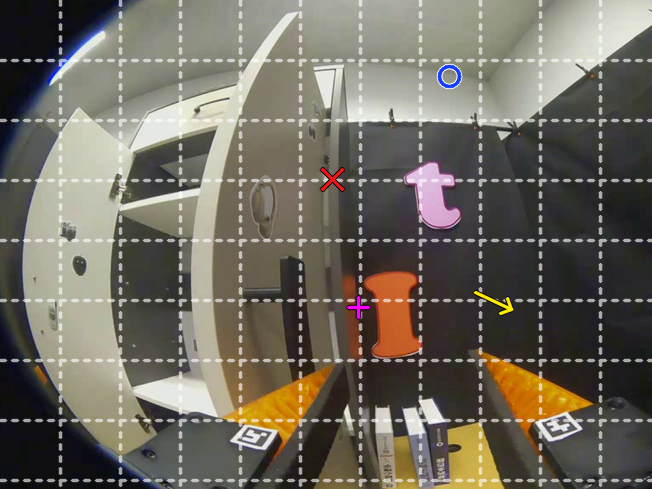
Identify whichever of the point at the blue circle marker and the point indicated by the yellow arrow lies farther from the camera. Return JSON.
{"answer": "point at the blue circle marker"}

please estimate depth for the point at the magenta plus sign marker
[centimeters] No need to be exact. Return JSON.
{"answer_cm": 81}

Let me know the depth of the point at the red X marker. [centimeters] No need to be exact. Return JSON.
{"answer_cm": 40}

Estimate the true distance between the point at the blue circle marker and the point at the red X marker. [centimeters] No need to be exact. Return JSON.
{"answer_cm": 205}

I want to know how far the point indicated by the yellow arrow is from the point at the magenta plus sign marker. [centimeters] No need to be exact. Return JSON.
{"answer_cm": 51}

